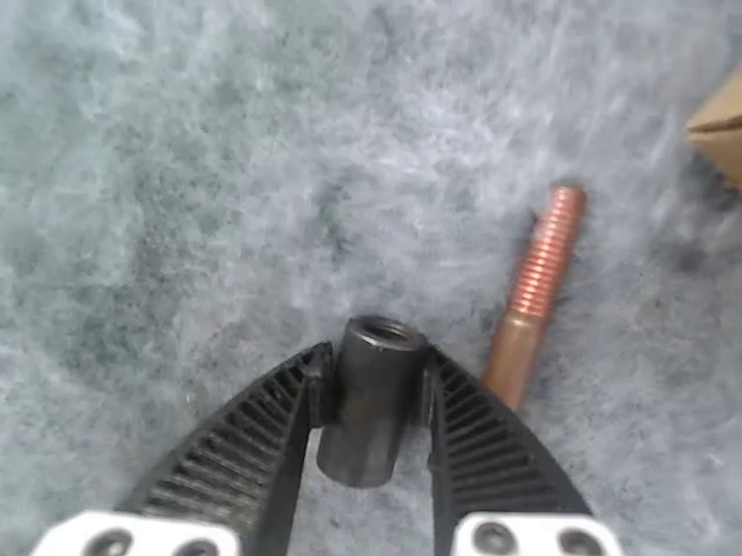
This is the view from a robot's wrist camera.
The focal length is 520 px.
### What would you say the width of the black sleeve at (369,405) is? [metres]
Somewhere near 0.02 m.

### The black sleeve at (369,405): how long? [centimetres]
I'd put the black sleeve at (369,405) at 4 cm.

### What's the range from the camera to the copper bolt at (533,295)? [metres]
It's 0.11 m away.

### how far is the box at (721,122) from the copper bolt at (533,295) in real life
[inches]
The distance is about 2 in.

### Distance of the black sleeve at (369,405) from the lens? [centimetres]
Roughly 11 cm from the viewpoint.

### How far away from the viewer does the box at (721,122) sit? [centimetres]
About 10 cm from the camera.

